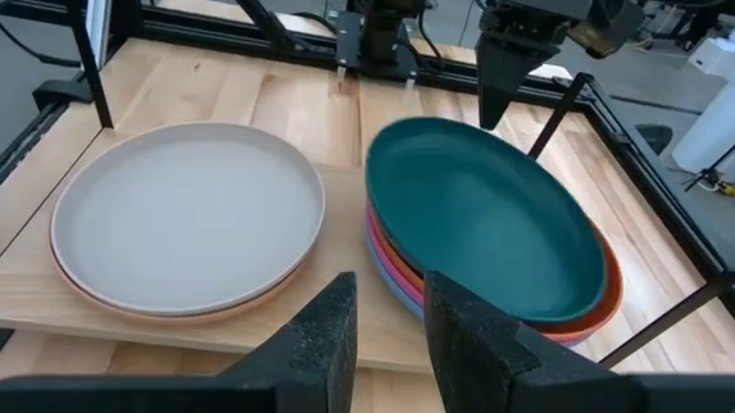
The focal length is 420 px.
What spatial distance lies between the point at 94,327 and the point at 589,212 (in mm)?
522

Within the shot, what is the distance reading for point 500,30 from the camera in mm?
326

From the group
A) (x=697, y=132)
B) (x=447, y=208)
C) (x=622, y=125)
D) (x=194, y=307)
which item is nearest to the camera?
(x=194, y=307)

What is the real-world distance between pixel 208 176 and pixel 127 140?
0.226 feet

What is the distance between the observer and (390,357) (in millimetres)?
270

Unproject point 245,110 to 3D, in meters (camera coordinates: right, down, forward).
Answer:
(-0.152, -0.118, 0.513)

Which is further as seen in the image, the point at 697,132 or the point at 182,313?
the point at 697,132

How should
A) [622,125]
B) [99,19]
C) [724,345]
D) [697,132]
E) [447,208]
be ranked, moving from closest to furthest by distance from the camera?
[447,208], [724,345], [99,19], [622,125], [697,132]

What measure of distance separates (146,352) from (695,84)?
4.238 m

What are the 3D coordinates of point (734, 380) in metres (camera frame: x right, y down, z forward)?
(0.032, 0.015, 0.036)

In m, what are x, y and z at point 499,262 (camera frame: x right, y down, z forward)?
(0.098, 0.042, 0.311)

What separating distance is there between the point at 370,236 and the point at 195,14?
543 millimetres

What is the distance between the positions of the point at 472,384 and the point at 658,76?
406.2cm

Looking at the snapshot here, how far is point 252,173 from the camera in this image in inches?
13.81

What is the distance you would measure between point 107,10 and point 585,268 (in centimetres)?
61.2

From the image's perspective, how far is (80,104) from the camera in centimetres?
44.8

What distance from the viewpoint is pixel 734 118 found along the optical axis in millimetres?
2230

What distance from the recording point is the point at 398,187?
0.325 m

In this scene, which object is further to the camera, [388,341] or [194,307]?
[388,341]

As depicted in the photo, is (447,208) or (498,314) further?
(447,208)

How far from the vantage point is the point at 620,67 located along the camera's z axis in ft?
10.662

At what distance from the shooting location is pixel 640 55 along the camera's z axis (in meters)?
3.570

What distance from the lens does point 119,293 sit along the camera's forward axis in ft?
0.844
